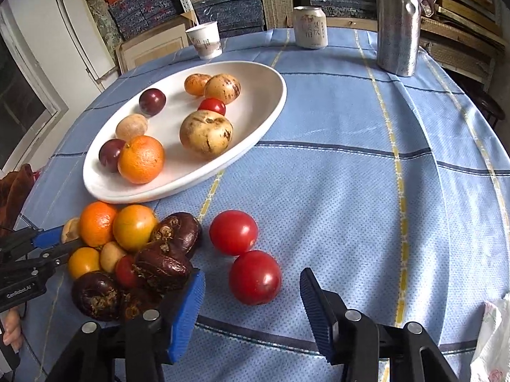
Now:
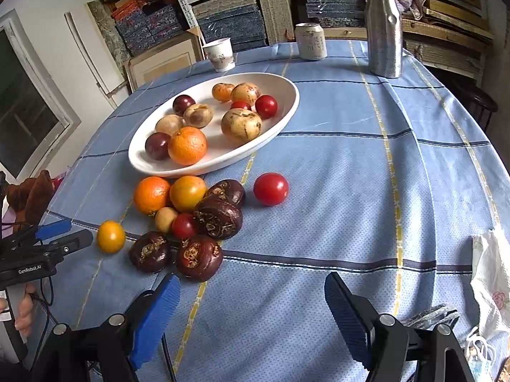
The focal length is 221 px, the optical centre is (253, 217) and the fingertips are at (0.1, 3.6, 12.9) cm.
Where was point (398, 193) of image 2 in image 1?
[407, 248]
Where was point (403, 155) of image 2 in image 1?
[419, 187]
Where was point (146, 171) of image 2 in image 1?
[94, 191]
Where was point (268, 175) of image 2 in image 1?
[231, 215]
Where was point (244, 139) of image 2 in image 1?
[208, 154]
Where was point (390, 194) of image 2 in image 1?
[396, 246]
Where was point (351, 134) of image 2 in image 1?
[352, 149]
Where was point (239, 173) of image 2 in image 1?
[200, 199]
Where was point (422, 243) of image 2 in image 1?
[427, 322]
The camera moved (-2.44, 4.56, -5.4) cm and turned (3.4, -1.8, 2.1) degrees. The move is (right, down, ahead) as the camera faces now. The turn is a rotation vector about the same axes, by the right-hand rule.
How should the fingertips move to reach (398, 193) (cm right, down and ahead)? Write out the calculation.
Match in image 1: (407, 248)
Lens distortion: too large to triangulate
Depth by eye ≈ 17.1 cm
Right of the camera ≈ 13.3 cm
Down from the camera ≈ -2.2 cm
From the fingertips = (right, down, depth) - fingertips = (13.3, -2.2, 17.1) - (0.1, 3.6, 12.9) = (13.2, -5.8, 4.2) cm
Between the fingers? no
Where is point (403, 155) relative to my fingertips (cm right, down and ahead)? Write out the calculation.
Match in image 1: (419, 187)
Lens distortion: too large to triangulate
Depth by eye ≈ 19.0 cm
Right of the camera ≈ 16.1 cm
Down from the camera ≈ -6.7 cm
From the fingertips = (right, down, depth) - fingertips = (16.1, -6.7, 19.0) - (0.1, 3.6, 12.9) = (16.0, -10.3, 6.1) cm
Between the fingers? no
